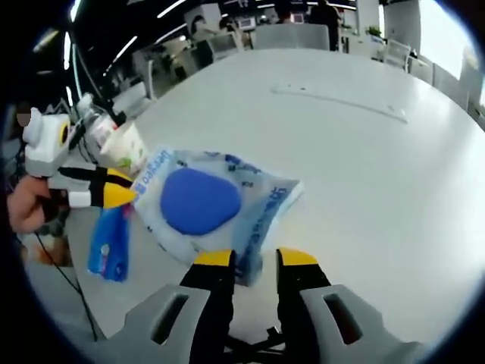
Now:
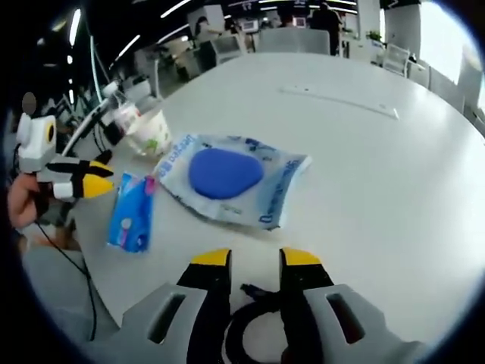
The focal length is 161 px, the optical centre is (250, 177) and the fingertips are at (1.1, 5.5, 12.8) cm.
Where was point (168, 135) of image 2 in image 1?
[143, 151]
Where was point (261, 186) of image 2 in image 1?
[238, 221]
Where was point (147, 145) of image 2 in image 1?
[121, 164]
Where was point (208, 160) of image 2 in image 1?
[182, 183]
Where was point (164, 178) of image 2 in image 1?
[138, 203]
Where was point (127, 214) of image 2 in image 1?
[106, 239]
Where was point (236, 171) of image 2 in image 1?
[211, 200]
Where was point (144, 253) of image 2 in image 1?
[123, 282]
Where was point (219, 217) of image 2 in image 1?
[188, 259]
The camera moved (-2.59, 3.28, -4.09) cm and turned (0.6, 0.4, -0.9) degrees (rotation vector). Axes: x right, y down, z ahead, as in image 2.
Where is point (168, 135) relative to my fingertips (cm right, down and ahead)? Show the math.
Match in image 1: (143, 151)
Lens distortion: too large to triangulate
Depth ≈ 25.7 cm
Right of the camera ≈ -14.8 cm
Down from the camera ≈ -7.6 cm
From the fingertips = (right, down, depth) − fingertips = (-14.8, -7.6, 25.7) − (1.1, 5.5, 12.8) = (-15.9, -13.1, 12.9) cm
Between the fingers? no
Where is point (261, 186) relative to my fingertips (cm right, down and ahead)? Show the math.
Match in image 1: (238, 221)
Lens distortion: small
With the camera's turn undone = (238, 221) rotated by (-0.6, -0.4, 0.9) degrees = (236, 223)
Disparity in y = 223 − 186 = 37 px
Pixels from centre = 223 − 177 = 46 px
Depth = (focal length × move down − pixels from centre × move ahead) ÷ disparity = (161 × 3.28 − 46 × (-4.09)) ÷ 37 = (528.08 − (-188.14)) ÷ 37 = 716.22 ÷ 37 = 19.4 cm
Right of the camera = (x − centre x) × depth ÷ focal length = (261 − 250) × 19.4 ÷ 161 = 1.3 cm
Down from the camera = (y − centre y) × depth ÷ focal length = (186 − 177) × 19.4 ÷ 161 = 1.1 cm
From the fingertips = (right, down, depth) − fingertips = (1.3, 1.1, 19.4) − (1.1, 5.5, 12.8) = (0.2, -4.4, 6.6) cm
Between the fingers? no
